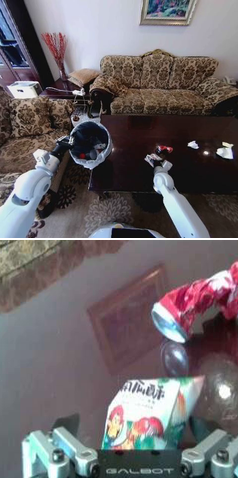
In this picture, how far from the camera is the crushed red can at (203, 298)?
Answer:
28.1 centimeters
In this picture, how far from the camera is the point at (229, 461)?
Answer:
12.1 centimeters
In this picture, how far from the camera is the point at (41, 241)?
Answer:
103.8 centimeters
